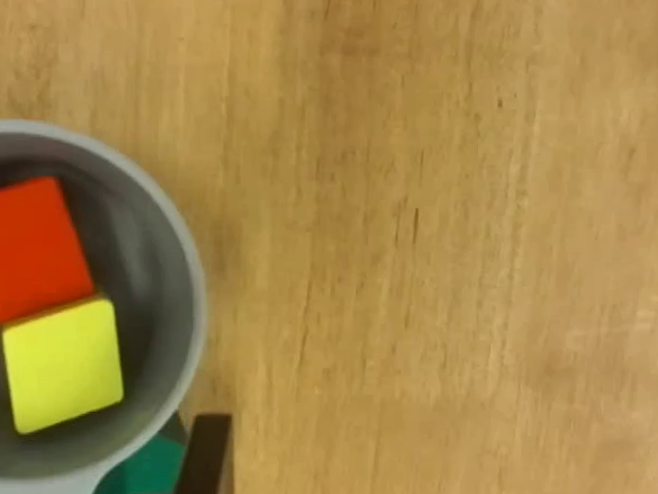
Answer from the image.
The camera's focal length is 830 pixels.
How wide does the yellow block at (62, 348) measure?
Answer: 2.9 cm
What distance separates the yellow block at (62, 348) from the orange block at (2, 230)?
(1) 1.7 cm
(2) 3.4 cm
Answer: 2
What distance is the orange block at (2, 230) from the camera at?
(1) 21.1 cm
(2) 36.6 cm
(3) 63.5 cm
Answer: 1
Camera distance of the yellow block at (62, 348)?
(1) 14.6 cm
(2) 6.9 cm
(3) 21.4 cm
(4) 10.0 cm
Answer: 3
